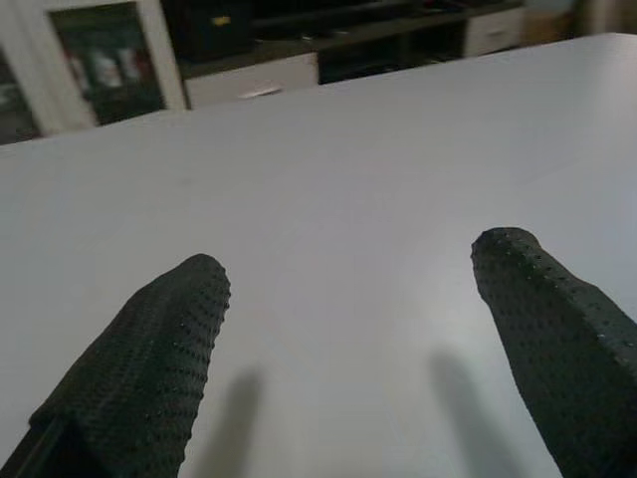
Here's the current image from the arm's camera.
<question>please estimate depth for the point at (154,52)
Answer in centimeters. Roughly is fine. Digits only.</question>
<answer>104</answer>
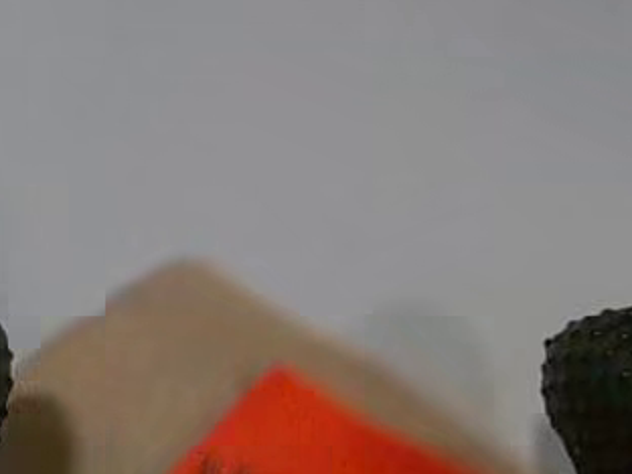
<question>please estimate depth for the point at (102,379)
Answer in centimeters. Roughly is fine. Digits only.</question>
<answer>12</answer>
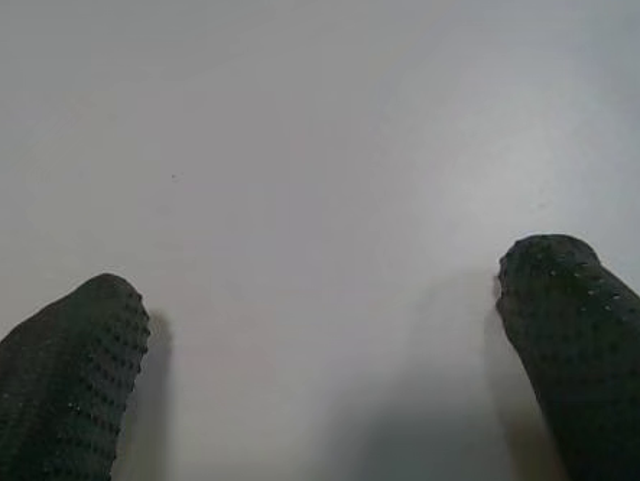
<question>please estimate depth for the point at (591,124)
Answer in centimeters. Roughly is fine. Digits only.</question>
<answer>13</answer>
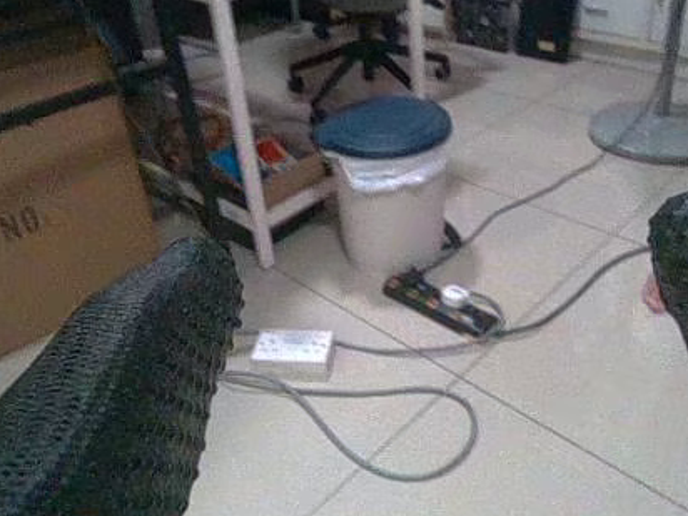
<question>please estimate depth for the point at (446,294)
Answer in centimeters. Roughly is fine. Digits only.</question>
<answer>128</answer>
